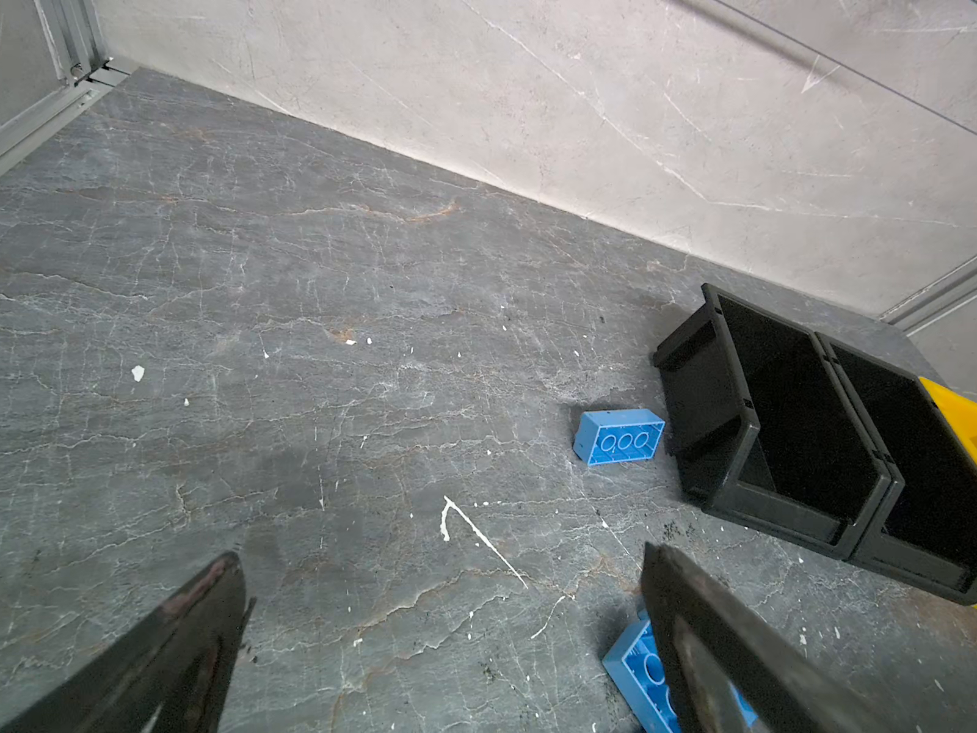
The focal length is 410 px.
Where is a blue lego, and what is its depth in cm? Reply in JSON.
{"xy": [616, 436], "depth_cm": 30.6}
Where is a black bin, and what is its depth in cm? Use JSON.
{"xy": [770, 444], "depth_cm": 37.7}
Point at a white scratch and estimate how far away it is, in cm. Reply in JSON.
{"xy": [449, 505], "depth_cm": 26.1}
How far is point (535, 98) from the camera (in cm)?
46.6
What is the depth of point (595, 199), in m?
0.550
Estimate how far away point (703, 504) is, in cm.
29.5
